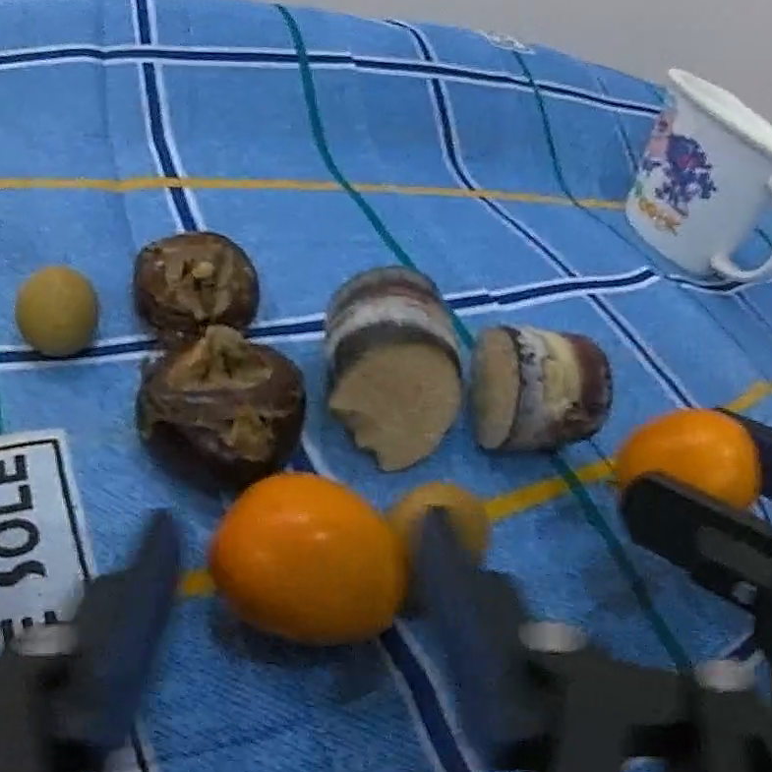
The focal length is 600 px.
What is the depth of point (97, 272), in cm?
19.1
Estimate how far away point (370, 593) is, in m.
0.110
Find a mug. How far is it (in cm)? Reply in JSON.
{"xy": [715, 159], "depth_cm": 24.6}
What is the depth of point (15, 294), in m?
0.179
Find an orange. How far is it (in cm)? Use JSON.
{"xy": [305, 563], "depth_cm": 10.6}
